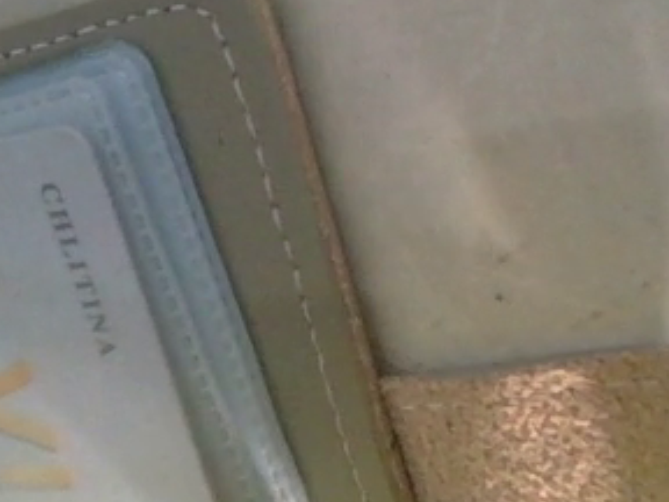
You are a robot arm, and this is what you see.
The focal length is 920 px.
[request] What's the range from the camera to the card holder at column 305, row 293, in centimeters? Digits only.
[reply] 8.4
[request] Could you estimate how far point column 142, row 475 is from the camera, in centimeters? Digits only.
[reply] 9.9
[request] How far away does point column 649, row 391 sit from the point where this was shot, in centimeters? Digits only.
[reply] 7.5
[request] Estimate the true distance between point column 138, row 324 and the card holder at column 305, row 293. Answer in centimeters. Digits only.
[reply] 1.9
